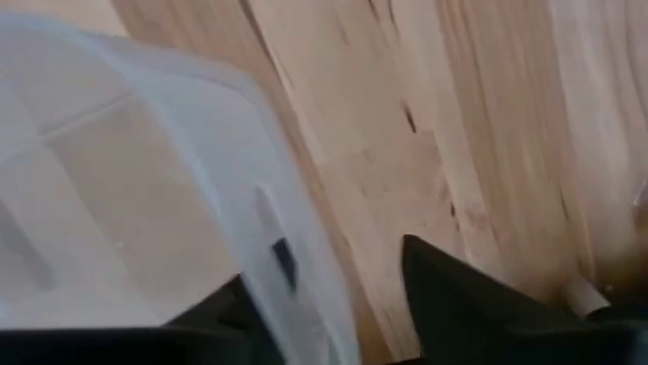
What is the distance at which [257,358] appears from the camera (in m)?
0.061

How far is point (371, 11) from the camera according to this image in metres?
0.121

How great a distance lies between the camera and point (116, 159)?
148 mm

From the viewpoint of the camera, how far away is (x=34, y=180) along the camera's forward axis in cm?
15.2

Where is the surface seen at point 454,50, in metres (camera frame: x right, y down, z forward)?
(0.044, -0.044, 0.124)

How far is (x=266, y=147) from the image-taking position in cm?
14.4

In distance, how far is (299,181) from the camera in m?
0.147

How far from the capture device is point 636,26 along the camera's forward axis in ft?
0.386

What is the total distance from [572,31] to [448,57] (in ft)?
0.129

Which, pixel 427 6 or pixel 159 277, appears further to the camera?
pixel 159 277

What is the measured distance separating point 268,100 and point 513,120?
8.9cm

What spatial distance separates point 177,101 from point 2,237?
0.113m

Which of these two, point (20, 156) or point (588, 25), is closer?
point (588, 25)

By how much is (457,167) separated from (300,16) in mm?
78

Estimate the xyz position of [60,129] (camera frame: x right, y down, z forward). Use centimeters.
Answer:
(-10.7, -2.2, 14.7)

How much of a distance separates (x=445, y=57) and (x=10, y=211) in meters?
0.191

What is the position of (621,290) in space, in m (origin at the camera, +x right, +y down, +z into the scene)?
(0.126, 0.046, 0.155)

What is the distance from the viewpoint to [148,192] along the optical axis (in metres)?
0.151

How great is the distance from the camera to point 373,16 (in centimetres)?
12.2

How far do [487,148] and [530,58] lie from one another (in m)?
0.033
